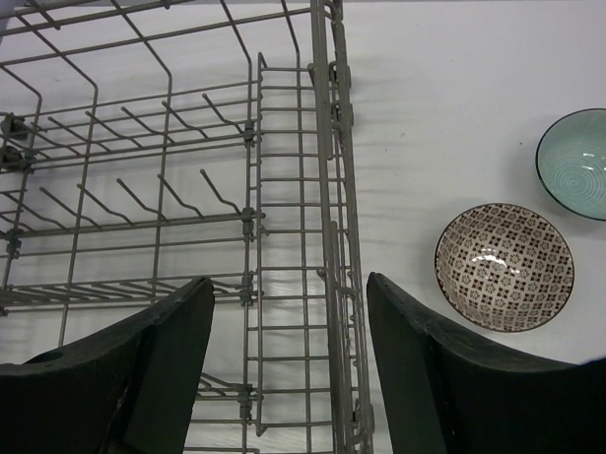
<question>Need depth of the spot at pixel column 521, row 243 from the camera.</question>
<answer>Around 37.9 centimeters</answer>
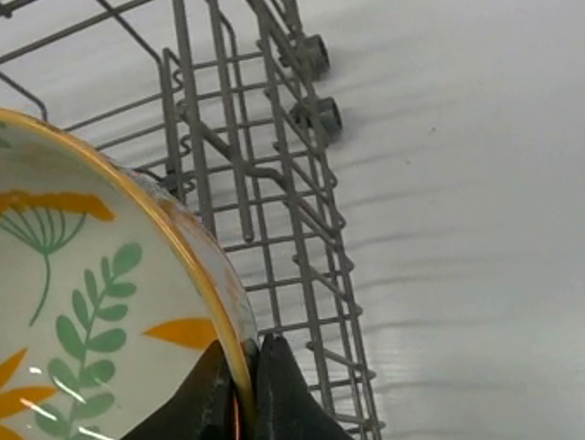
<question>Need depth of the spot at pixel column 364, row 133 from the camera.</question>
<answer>Around 48.3 centimeters</answer>
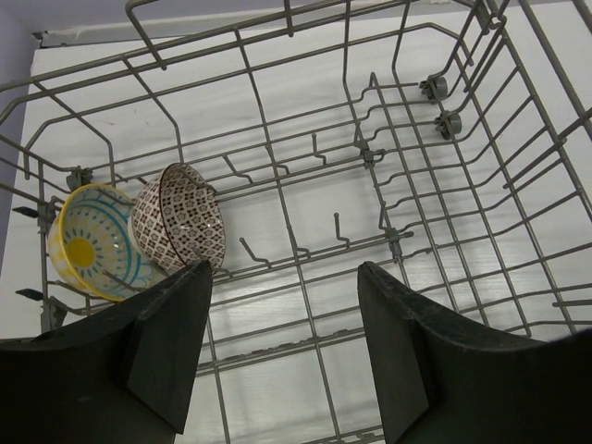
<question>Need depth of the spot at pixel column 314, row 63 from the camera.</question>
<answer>Around 48.0 centimeters</answer>
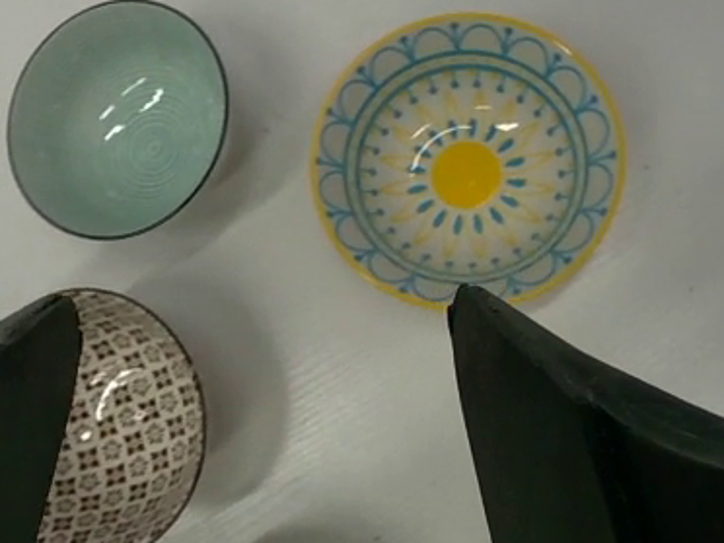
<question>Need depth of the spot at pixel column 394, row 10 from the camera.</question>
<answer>Around 37.1 centimeters</answer>
